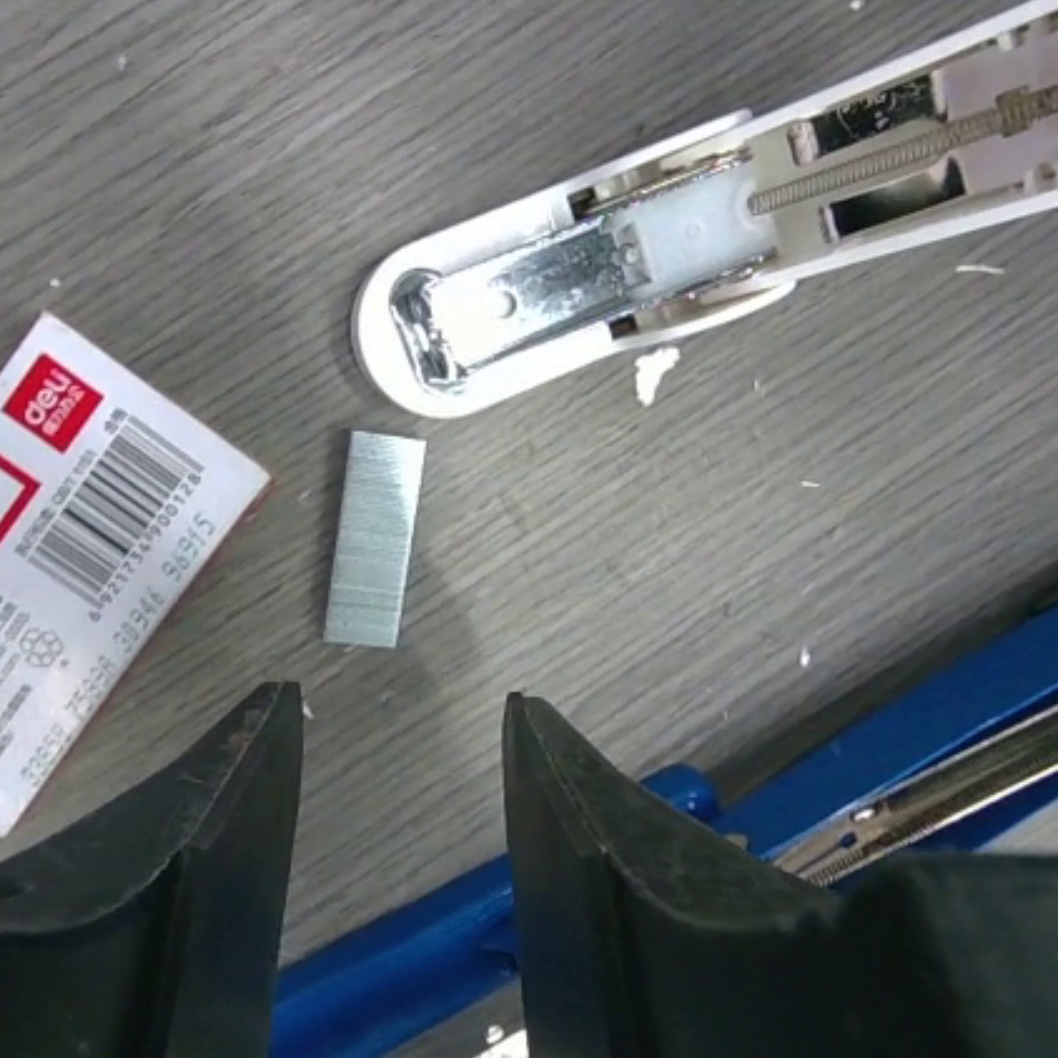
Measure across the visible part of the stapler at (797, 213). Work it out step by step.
Physical span: about 2.2 cm
Edges: (764, 118), (818, 274)
Span in pixels = sqrt((818 - 764)^2 + (274 - 118)^2) = 165 px
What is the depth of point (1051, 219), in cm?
17.6
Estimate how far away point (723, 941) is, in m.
0.045
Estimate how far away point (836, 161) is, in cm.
13.2
